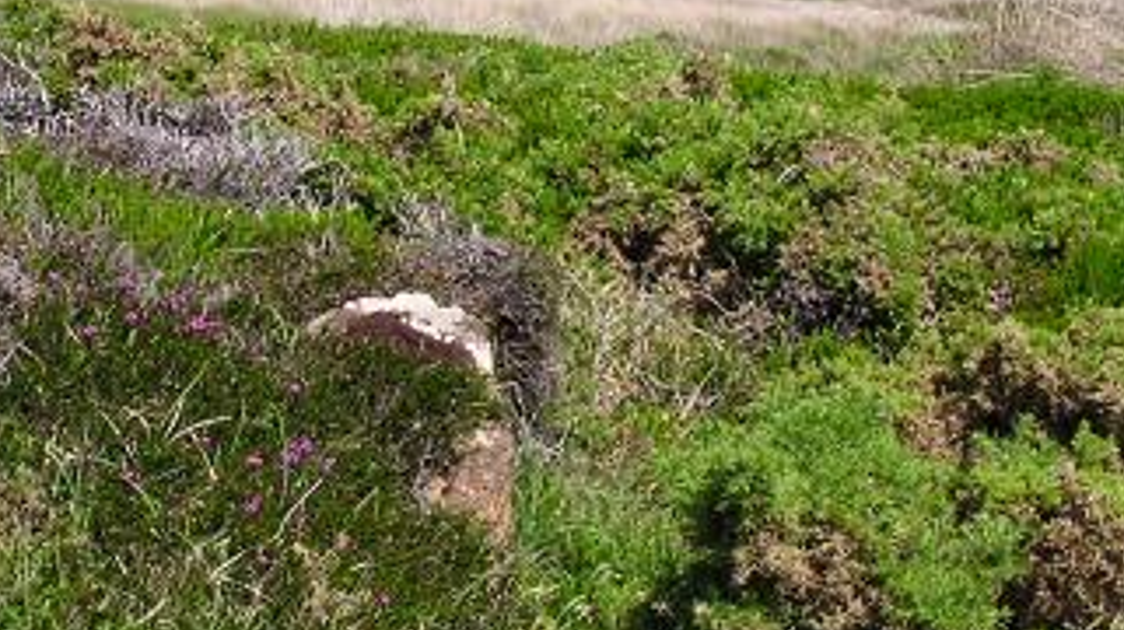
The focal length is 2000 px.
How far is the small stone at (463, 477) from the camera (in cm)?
608.6
